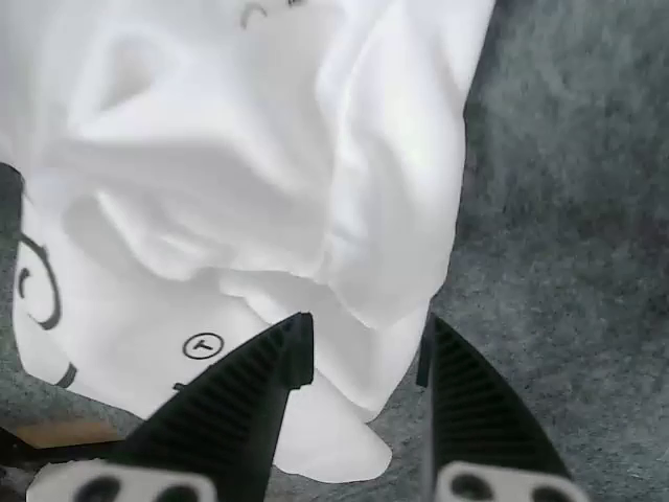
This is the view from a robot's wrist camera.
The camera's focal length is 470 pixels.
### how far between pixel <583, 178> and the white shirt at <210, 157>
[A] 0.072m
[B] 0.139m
B

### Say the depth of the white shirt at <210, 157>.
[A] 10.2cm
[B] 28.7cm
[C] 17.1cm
C

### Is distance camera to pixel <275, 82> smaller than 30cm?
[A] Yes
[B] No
A

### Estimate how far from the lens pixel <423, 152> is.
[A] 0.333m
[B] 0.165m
B

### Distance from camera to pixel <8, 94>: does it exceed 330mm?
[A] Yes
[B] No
B

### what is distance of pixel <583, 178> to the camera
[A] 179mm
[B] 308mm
A

